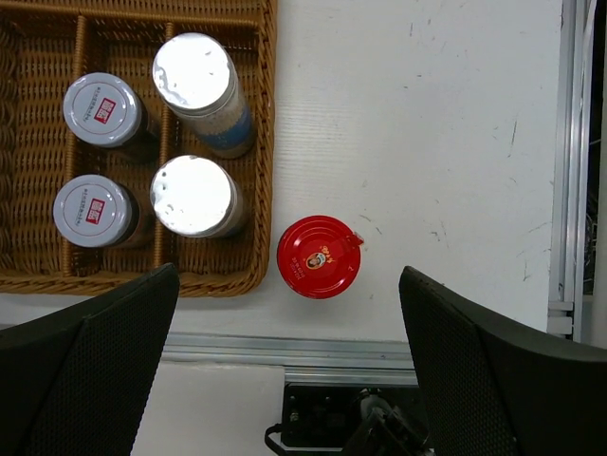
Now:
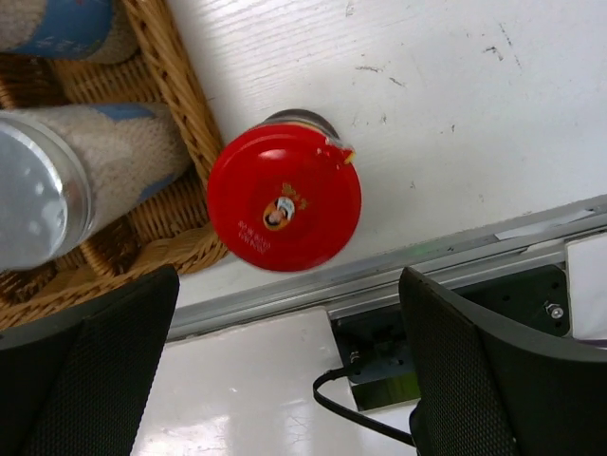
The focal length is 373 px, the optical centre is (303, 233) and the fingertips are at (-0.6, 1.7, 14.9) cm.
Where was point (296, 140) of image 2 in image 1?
[338, 227]
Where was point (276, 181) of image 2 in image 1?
[321, 243]
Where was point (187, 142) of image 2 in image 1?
[256, 214]
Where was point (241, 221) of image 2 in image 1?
[294, 257]
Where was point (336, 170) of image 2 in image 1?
[352, 249]
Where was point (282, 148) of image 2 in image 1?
[329, 228]
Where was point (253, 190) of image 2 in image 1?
[307, 243]
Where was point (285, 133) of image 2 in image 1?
[333, 222]
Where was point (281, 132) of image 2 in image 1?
[331, 221]
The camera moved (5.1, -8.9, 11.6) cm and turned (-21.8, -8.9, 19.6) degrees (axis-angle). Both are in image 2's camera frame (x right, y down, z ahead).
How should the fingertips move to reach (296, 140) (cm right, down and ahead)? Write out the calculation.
Same point in image 1: (338, 227)
Lens distortion: small
Without the rotation = (338, 227) rotated by (21.8, 8.9, -19.6) degrees = (372, 53)
Shift in y = 53 - 140 = -87 px
Pixels from centre = 53 - 233 = -180 px
Depth = (focal length × move down - pixels from centre × move ahead) / shift = (373 × (-8.9) - (-180) × 11.6) / (-87) = (-3319.7 - (-2088)) / (-87) = -1231.7 / (-87) = 14.2 cm
Right of the camera = (x - centre x) × depth / focal length = (296 - 303) × 14.2 / 373 = -0.3 cm
Down from the camera = (y - centre y) × depth / focal length = (140 - 233) × 14.2 / 373 = -3.5 cm
From the fingertips = (right, down, depth) - fingertips = (-0.3, -3.5, 14.2) - (-0.6, 1.7, 14.9) = (0.3, -5.2, -0.7) cm
Between the fingers? no
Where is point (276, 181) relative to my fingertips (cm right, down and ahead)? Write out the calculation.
Same point in image 1: (321, 243)
Lens distortion: small
Without the rotation = (321, 243) rotated by (21.8, 8.9, -19.6) degrees = (360, 79)
Shift in y = 79 - 181 = -102 px
Pixels from centre = 79 - 233 = -154 px
Depth = (focal length × move down - pixels from centre × move ahead) / shift = (373 × (-8.9) - (-154) × 11.6) / (-102) = (-3319.7 - (-1786.4)) / (-102) = -1533.3 / (-102) = 15.0 cm
Right of the camera = (x - centre x) × depth / focal length = (276 - 303) × 15.0 / 373 = -1.1 cm
Down from the camera = (y - centre y) × depth / focal length = (181 - 233) × 15.0 / 373 = -2.1 cm
From the fingertips = (right, down, depth) - fingertips = (-1.1, -2.1, 15.0) - (-0.6, 1.7, 14.9) = (-0.5, -3.8, 0.1) cm
Between the fingers? no
